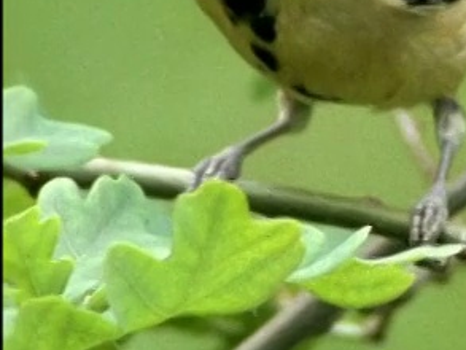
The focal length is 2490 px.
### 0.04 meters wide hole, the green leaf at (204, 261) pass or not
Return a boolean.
True

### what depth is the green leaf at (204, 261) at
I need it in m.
0.456

